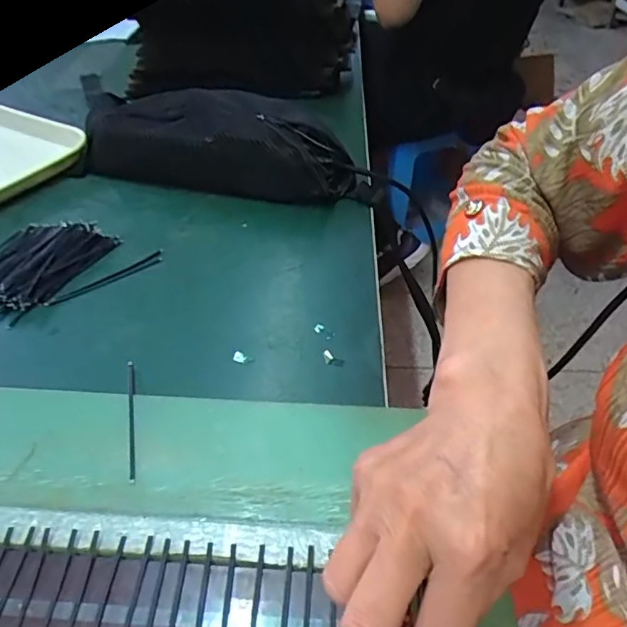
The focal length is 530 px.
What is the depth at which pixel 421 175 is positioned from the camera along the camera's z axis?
1.404 metres

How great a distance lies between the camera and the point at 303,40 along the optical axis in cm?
59.2

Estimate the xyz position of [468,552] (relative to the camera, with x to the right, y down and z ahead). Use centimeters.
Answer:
(5.4, 8.4, 18.5)

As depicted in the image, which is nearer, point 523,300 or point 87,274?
point 523,300

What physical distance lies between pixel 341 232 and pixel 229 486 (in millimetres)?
270

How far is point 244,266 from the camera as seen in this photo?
1.425ft

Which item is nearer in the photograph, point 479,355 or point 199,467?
point 479,355

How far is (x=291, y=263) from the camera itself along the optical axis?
44.4 centimetres

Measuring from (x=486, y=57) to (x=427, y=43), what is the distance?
203 mm

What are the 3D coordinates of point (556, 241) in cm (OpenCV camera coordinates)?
(15.3, -4.6, 33.4)

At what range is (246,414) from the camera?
1.072ft

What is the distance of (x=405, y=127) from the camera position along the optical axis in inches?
46.43

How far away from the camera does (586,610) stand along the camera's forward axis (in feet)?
0.936

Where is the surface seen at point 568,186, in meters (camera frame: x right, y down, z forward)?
(0.155, -0.077, 0.321)

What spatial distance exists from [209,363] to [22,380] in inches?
4.68

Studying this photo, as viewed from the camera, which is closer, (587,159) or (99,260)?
(587,159)

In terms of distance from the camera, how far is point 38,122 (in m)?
0.566

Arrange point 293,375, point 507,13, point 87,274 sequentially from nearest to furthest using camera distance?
point 293,375, point 87,274, point 507,13

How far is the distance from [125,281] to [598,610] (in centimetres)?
38.0

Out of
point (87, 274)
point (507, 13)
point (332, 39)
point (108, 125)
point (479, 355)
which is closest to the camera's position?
point (479, 355)

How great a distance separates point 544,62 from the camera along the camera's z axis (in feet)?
5.132

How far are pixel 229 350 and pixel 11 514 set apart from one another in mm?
157

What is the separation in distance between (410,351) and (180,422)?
113.9cm
